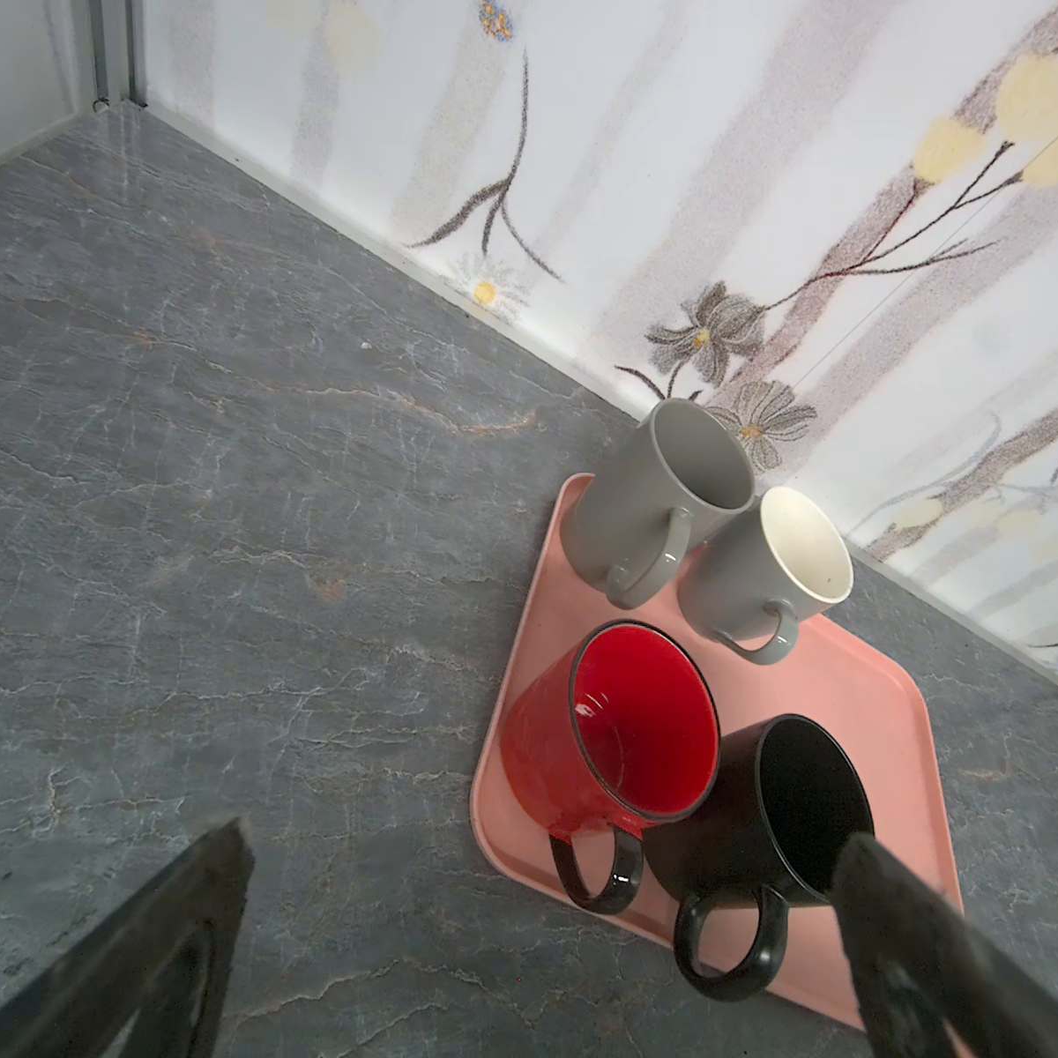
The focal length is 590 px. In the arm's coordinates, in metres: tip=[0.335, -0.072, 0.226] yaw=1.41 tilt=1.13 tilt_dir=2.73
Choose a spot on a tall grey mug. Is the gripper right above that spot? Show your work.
Tall grey mug: pixel (693, 453)
Spot straight below the gripper: (288, 924)
Error right in the picture ≈ 0.185 m
Error up in the picture ≈ 0.247 m
Picture right, in the arm's axes = (cos(yaw), sin(yaw)) = (cos(1.41), sin(1.41)) = (0.160, 0.987)
Picture up, in the arm's axes = (-sin(yaw), cos(yaw)) = (-0.987, 0.160)
Move = error right × picture right + error up × picture up = 0.185 × (0.160, 0.987) + 0.247 × (-0.987, 0.160) = (-0.214, 0.222) m
New position = tip + move = (0.335, -0.072) + (-0.214, 0.222) = (0.121, 0.150) m
Distance to move = √((-0.214)² + 0.222²) = 0.308 m
Lined up (within 0.02 m)? 0.308 ≥ 0.02, so no
